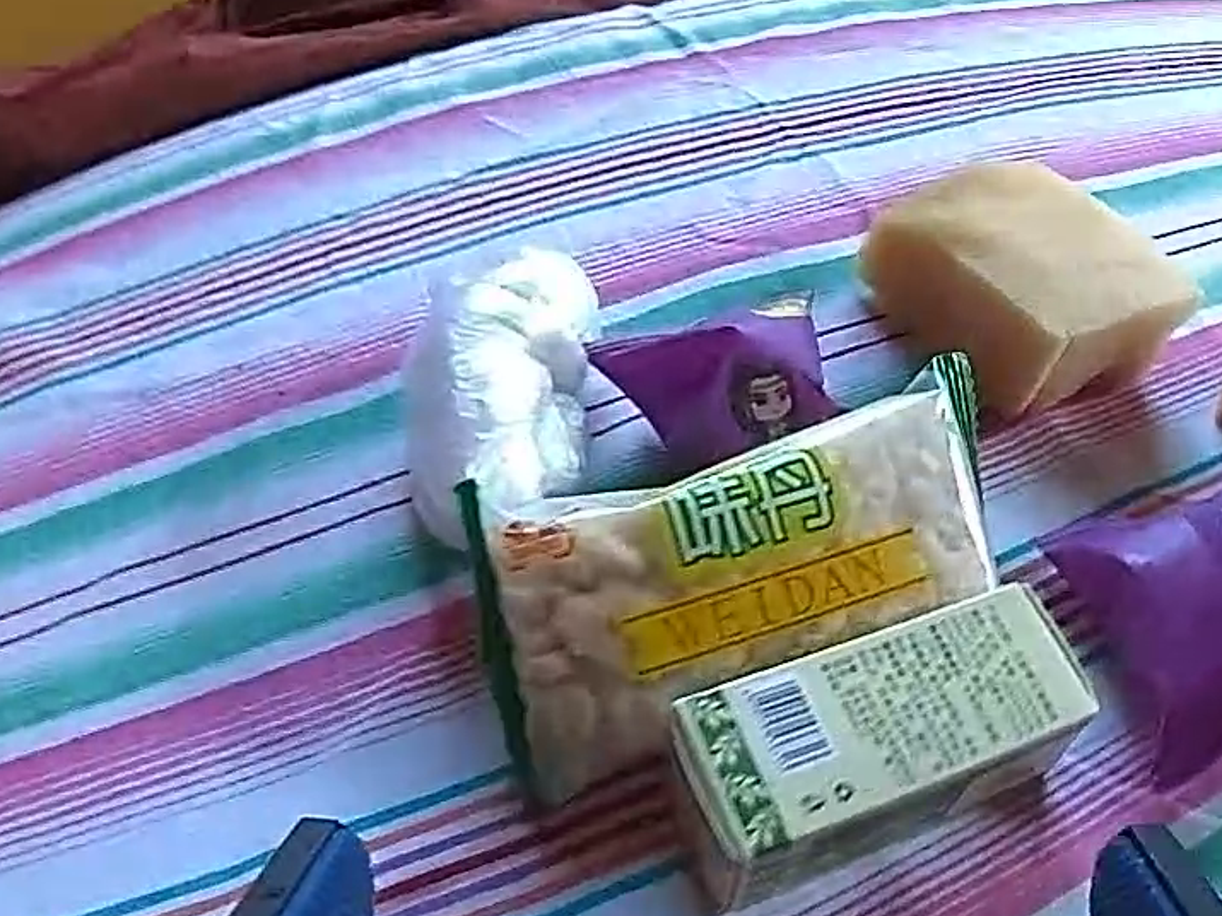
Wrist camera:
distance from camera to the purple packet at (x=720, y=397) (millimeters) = 217
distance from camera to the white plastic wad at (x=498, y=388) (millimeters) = 205
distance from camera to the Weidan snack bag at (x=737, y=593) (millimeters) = 186
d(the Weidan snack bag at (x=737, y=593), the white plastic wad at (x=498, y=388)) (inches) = 2.6
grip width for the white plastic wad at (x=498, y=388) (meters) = 0.040
